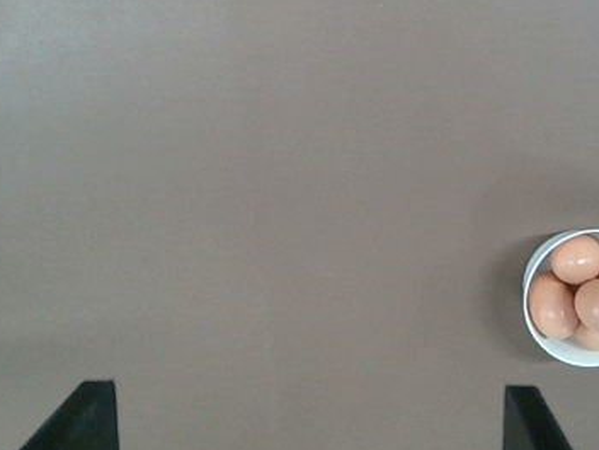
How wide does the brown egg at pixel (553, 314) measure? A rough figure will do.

34 mm

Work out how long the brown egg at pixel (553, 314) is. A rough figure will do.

51 mm

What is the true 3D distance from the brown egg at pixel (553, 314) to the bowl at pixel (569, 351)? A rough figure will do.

41 mm

